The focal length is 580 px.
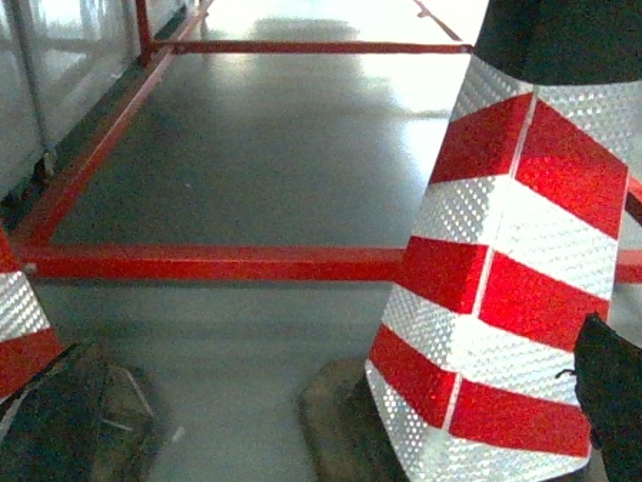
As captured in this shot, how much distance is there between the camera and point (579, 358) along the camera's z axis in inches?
4.17

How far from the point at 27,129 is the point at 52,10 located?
304 mm

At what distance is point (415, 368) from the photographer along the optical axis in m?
0.594

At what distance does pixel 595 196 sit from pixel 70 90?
1264 mm

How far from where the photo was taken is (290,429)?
2.517ft

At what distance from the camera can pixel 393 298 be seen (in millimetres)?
654

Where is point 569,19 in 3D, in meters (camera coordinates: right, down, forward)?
(0.176, -0.158, 0.416)

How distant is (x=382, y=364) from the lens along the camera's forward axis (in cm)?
67.9

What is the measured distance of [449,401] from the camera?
0.545 m

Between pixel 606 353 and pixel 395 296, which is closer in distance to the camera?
pixel 606 353

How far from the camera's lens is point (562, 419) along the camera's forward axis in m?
0.578

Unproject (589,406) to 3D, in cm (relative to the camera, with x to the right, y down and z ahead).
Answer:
(4.6, 2.9, 10.2)

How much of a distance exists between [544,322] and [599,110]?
187mm

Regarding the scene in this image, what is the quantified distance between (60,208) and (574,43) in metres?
0.863

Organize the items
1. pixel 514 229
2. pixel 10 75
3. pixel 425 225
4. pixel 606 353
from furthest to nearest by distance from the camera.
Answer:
pixel 10 75 → pixel 425 225 → pixel 514 229 → pixel 606 353

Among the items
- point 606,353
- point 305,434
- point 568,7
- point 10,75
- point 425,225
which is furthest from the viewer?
point 10,75

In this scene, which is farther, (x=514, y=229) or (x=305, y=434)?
(x=305, y=434)

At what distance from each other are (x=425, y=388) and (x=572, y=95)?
0.299 m

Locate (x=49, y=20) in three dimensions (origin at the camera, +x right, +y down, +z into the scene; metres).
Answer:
(-0.602, -0.489, 1.234)

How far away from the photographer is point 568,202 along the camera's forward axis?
18.63 inches

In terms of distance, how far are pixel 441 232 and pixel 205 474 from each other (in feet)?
1.375

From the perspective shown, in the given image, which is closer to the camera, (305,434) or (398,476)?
(398,476)

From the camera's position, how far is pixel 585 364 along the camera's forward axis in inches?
4.07
